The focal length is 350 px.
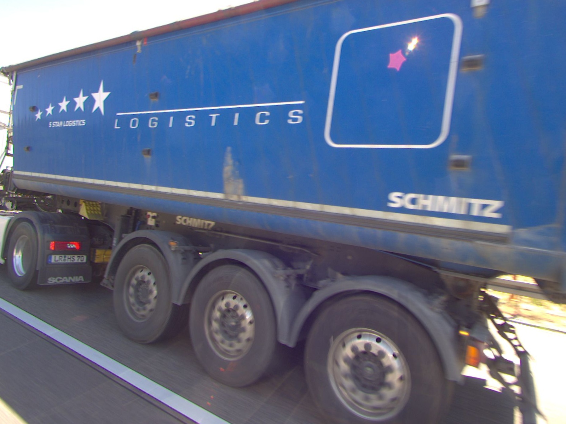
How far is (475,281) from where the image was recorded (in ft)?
7.79

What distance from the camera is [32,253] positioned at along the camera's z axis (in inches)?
205

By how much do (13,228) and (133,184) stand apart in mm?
2952

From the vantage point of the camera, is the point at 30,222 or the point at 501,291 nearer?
the point at 501,291

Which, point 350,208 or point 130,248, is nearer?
point 350,208

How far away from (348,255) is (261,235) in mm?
1111

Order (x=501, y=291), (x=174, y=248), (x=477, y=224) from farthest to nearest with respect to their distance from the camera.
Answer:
(x=174, y=248)
(x=501, y=291)
(x=477, y=224)

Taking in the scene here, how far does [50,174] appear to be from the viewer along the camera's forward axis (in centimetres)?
508

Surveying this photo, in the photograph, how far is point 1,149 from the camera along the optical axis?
22.2ft

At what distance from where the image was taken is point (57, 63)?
5760 millimetres

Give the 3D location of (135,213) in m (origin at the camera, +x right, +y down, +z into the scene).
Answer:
(-2.02, 0.03, 4.94)

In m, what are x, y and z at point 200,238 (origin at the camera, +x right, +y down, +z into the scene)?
(-0.96, 0.30, 4.16)

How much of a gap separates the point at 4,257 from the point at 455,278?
6.46m

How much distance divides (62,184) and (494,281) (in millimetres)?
6169

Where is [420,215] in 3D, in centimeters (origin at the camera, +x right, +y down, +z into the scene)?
(85, 2, 210)

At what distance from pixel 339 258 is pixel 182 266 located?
175 centimetres

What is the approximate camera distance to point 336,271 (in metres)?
2.63

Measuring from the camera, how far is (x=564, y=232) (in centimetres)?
171

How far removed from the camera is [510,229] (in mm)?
1870

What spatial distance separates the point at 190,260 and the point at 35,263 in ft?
9.65

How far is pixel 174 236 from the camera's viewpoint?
4.21 m

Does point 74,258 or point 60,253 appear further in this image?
point 60,253

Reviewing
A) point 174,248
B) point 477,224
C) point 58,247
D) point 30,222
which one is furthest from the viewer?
point 30,222
